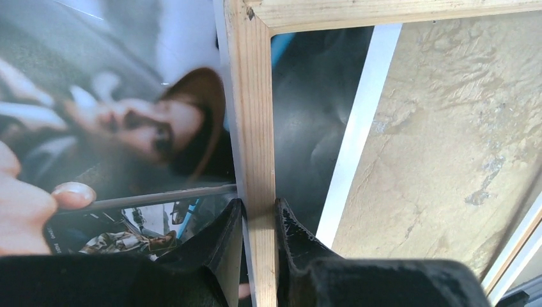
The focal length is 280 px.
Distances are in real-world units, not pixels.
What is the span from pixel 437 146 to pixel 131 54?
22.0 cm

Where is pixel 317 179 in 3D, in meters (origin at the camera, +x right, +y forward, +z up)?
(0.029, 0.188, -0.016)

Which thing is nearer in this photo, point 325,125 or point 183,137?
point 183,137

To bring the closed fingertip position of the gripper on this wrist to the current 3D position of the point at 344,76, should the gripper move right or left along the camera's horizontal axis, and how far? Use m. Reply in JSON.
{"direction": "right", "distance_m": 0.048}

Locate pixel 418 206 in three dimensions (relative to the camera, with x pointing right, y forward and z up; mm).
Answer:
(132, 250, -46)

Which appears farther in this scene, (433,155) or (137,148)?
(433,155)

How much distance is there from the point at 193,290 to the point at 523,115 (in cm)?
30.5

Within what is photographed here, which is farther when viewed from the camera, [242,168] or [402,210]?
[402,210]

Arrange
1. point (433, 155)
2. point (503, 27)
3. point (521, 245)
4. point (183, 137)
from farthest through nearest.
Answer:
point (521, 245) → point (433, 155) → point (503, 27) → point (183, 137)

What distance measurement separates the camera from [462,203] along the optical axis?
0.892 feet

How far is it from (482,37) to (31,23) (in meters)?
0.245

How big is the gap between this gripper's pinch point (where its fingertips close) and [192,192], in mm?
42

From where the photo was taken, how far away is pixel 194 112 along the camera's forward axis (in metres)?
0.138

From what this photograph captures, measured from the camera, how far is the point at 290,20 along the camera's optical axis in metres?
0.119

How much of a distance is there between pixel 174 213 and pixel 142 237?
2.4cm

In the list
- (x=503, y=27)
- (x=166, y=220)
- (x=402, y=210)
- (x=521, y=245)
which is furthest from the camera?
(x=521, y=245)

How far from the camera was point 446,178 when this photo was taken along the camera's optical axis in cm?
24.3

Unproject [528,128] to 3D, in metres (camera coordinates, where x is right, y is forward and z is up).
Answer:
(0.233, 0.250, 0.025)

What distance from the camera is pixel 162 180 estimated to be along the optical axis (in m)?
0.150

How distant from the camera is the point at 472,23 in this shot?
173 mm

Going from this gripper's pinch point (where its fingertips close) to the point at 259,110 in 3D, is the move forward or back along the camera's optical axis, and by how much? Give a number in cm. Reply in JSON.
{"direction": "back", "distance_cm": 2.3}

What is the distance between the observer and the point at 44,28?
0.342 feet

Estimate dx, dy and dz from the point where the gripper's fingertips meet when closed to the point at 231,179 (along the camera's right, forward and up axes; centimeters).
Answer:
(-1.9, 1.7, 1.1)

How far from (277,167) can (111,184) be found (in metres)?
0.092

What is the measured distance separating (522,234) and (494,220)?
0.071 meters

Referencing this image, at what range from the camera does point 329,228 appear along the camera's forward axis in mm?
218

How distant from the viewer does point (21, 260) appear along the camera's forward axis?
0.107 feet
